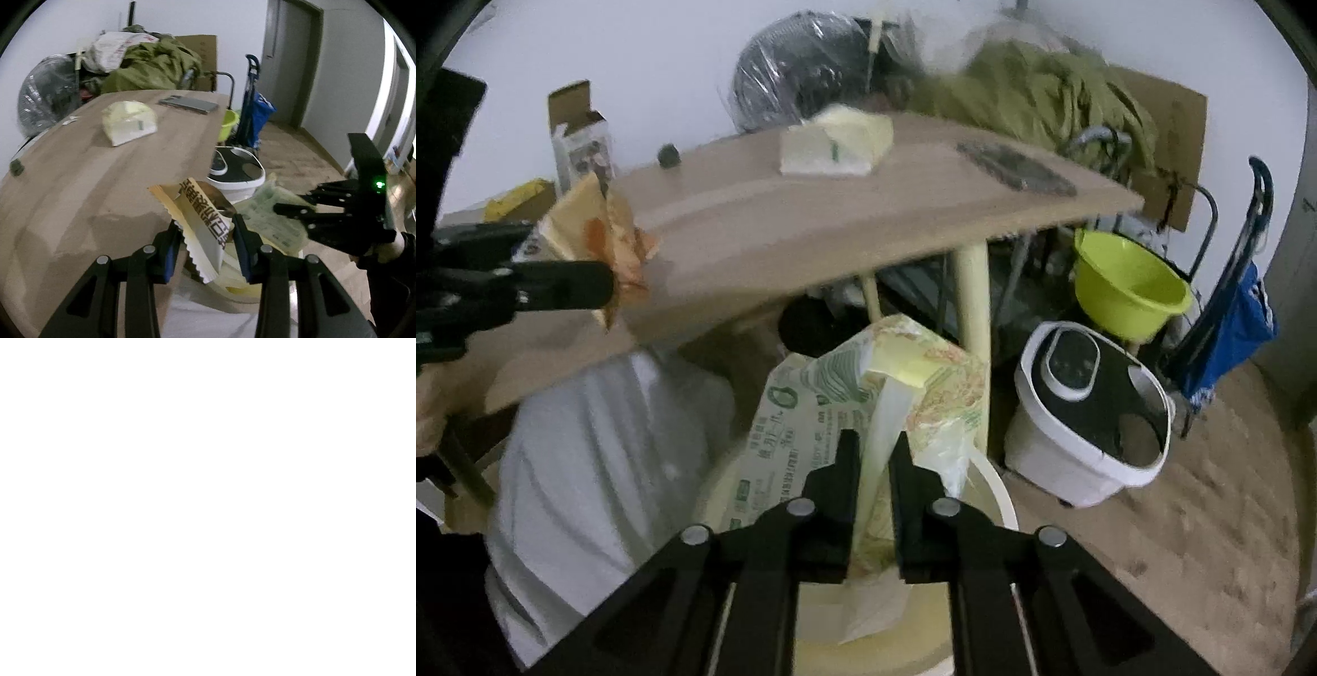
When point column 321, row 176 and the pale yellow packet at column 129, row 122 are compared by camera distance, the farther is point column 321, row 176.
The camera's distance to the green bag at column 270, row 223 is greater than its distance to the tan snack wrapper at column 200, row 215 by 0.103m.
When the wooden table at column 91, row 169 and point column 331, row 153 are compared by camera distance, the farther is point column 331, row 153.
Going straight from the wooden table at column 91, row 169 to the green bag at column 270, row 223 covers 0.288m.
